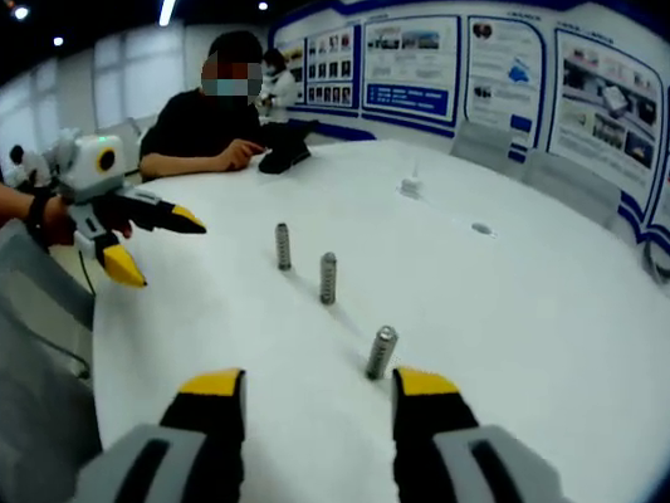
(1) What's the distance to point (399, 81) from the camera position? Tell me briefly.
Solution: Roughly 216.0 centimeters from the viewpoint.
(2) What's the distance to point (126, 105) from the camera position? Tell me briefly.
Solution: Roughly 272.3 centimeters from the viewpoint.
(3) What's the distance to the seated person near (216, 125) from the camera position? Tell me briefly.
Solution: Roughly 74.6 centimeters from the viewpoint.
